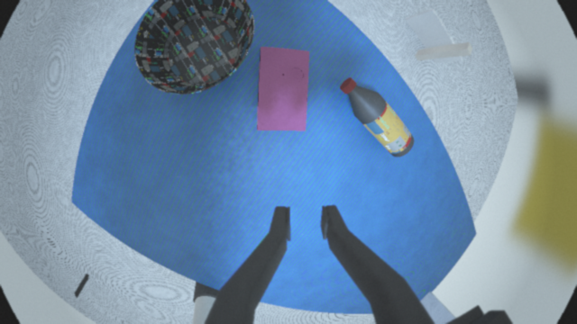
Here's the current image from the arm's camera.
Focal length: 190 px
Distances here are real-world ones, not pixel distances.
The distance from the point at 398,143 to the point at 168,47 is 471 mm.
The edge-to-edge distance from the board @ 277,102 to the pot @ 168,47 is 34 mm.
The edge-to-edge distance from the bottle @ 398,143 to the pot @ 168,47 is 173 mm.
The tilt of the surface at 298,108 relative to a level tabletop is 0 degrees.
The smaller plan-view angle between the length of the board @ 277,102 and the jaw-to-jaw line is 87 degrees.
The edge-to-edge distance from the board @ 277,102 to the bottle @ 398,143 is 58 mm.
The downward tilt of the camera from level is 69 degrees.
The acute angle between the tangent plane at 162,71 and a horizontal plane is 73 degrees.
